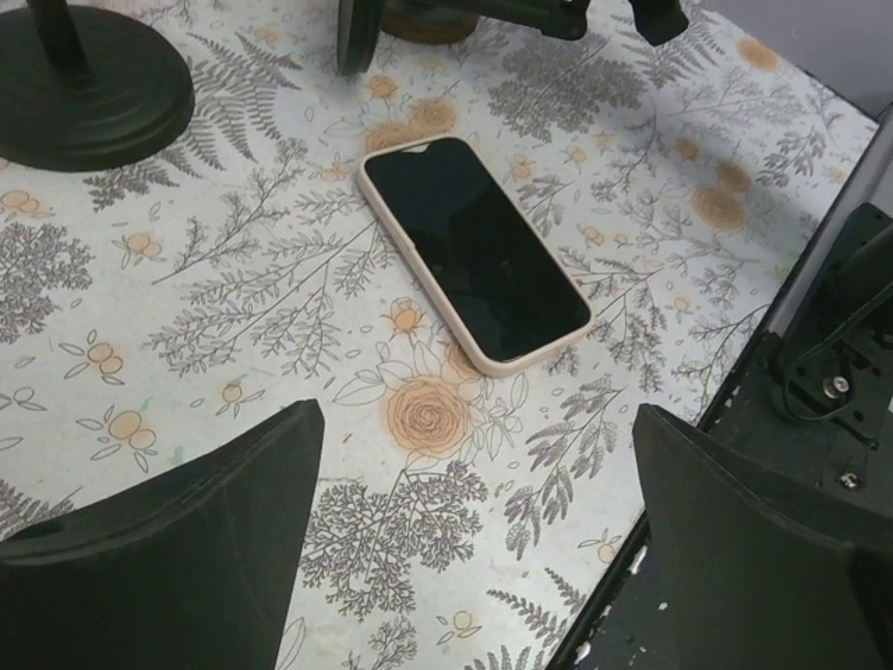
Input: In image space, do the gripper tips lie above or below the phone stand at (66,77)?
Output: below
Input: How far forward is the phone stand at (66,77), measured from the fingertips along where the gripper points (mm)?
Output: 214 millimeters
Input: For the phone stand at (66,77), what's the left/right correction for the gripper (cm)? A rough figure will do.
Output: left 21 centimeters
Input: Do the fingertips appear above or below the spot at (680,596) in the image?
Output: above
